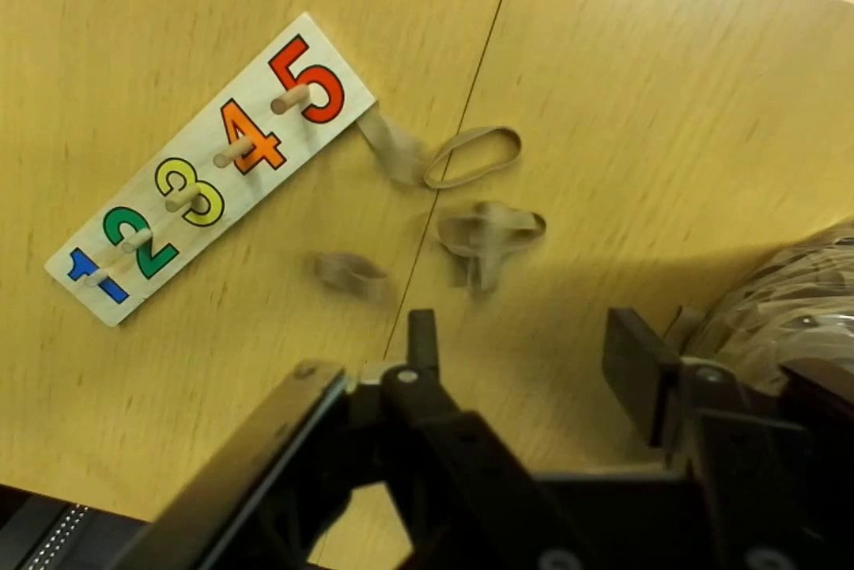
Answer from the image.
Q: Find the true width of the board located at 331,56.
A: About 0.054 m.
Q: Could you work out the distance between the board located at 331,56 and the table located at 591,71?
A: About 0.130 m.
